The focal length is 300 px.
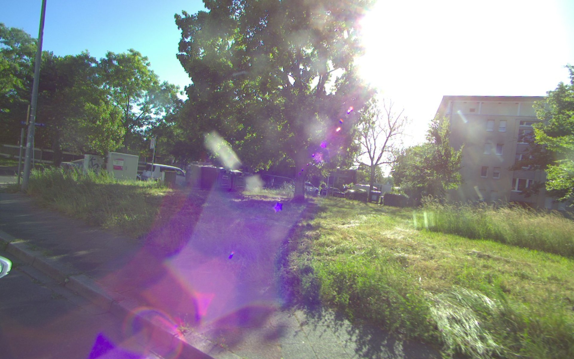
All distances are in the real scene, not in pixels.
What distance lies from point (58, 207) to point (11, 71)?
2327cm

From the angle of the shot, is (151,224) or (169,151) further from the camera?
(169,151)

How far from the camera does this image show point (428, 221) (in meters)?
10.6

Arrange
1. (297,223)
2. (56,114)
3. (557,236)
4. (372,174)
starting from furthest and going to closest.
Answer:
(372,174)
(56,114)
(557,236)
(297,223)

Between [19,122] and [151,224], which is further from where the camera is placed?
[19,122]

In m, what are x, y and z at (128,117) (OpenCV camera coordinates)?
(-14.78, -6.22, 27.22)

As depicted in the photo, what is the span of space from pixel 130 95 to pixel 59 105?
551 centimetres

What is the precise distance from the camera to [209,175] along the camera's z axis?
1910 centimetres

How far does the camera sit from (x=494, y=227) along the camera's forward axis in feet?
31.6

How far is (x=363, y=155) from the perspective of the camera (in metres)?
39.9

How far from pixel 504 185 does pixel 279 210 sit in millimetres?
33817

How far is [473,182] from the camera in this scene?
115ft

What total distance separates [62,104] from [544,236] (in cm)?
2903

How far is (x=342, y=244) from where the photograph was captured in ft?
19.9

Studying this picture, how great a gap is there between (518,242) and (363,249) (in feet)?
21.4

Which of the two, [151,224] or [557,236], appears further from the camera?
[557,236]

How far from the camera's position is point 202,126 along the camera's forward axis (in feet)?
45.4

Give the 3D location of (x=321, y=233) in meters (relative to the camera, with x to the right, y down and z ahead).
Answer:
(0.78, 1.04, 6.94)

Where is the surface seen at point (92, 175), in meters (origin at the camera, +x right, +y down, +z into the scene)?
(-8.84, -0.54, 13.30)

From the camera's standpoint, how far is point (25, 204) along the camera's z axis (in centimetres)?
785

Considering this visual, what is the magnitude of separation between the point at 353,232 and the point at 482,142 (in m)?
35.3

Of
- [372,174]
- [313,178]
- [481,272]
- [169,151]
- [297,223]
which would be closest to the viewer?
[481,272]

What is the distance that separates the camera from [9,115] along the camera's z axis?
21259 mm
